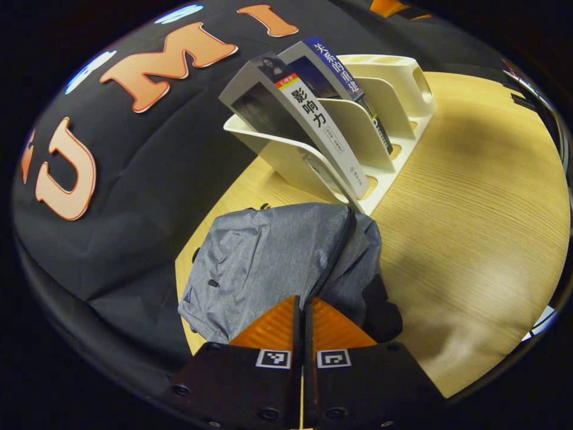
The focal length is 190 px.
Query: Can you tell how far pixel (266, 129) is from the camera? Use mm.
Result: about 276 millimetres
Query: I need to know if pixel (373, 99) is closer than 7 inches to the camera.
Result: no
